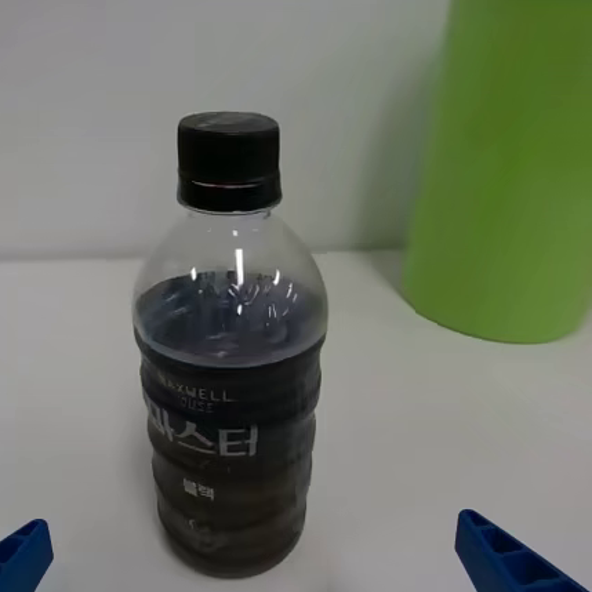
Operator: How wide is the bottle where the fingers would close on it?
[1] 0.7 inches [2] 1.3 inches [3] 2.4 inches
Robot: [3] 2.4 inches
